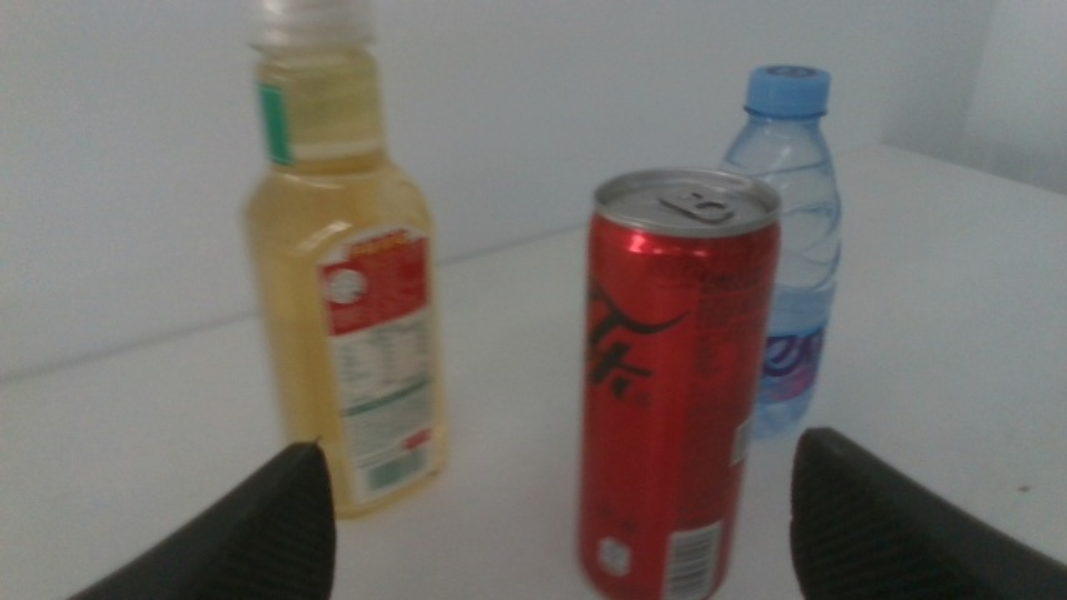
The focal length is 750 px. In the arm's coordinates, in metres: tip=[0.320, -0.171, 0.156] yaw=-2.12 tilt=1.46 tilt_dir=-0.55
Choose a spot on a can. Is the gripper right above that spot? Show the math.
Can: pixel (677, 382)
Where the gripper would land: below the picture
Gap right in the picture ≈ 0.038 m
Gap up in the picture ≈ 0.088 m
Picture right, in the arm's axes = (cos(yaw), sin(yaw)) = (cos(-2.12), sin(-2.12)) = (-0.522, -0.853)
Picture up, in the arm's axes = (-sin(yaw), cos(yaw)) = (0.853, -0.522)
Move = gap right × picture right + gap up × picture up = 0.038 × (-0.522, -0.853) + 0.088 × (0.853, -0.522) = (0.055, -0.078) m
Target = tip + move = (0.320, -0.171) + (0.055, -0.078) = (0.375, -0.249) m
Length of the move = √(0.055² + (-0.078)²) = 0.095 m
Lined up (within 0.02 m)? 0.095 ≥ 0.02, so no
